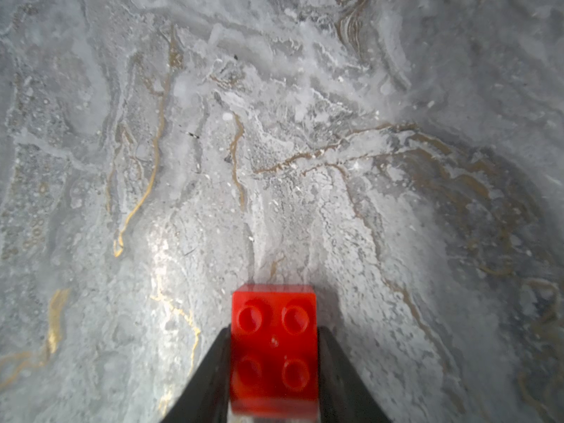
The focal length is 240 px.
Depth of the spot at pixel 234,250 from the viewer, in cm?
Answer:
The camera is 10.9 centimeters from the spot at pixel 234,250.
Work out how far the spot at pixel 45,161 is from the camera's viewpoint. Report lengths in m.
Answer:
0.119 meters or so.
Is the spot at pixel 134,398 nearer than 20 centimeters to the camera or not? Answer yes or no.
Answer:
Yes
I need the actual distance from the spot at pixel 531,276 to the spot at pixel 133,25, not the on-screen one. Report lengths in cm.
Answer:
Around 22.4 centimeters.
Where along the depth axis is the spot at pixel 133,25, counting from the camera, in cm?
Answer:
12.7 centimeters, roughly.
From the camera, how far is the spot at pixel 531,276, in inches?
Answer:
That's 4.0 inches.
